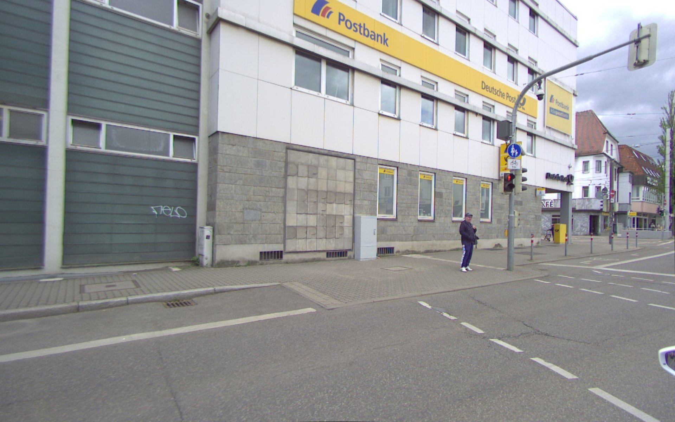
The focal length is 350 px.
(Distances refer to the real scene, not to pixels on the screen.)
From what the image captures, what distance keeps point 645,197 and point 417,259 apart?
65.9 metres

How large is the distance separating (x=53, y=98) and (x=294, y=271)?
6.65 meters

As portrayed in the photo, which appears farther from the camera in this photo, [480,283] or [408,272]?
[408,272]

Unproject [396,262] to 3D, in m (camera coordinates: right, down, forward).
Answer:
(1.76, 1.47, 10.74)

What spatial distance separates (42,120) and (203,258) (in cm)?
462

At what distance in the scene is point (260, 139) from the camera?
9.94 meters

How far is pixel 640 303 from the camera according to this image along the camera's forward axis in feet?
20.4

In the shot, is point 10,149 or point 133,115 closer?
point 10,149

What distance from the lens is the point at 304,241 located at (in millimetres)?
10900

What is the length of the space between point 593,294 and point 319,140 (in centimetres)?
808

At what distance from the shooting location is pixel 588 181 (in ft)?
136

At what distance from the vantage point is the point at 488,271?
945 cm

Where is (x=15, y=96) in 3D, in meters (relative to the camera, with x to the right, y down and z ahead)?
(-7.05, -2.44, 7.53)

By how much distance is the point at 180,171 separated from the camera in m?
9.69

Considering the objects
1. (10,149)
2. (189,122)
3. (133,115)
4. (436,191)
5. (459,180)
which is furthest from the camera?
(459,180)

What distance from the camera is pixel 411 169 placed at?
13.9m

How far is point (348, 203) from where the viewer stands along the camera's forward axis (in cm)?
1195

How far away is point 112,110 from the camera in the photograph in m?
8.62

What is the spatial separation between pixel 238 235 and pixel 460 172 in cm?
1074

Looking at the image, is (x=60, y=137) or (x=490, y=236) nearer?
(x=60, y=137)

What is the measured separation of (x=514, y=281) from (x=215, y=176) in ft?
26.1

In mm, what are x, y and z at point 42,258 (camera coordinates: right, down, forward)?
(-6649, 960, 7734)

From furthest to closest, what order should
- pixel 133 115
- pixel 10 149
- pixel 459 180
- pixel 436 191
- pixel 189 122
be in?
1. pixel 459 180
2. pixel 436 191
3. pixel 189 122
4. pixel 133 115
5. pixel 10 149
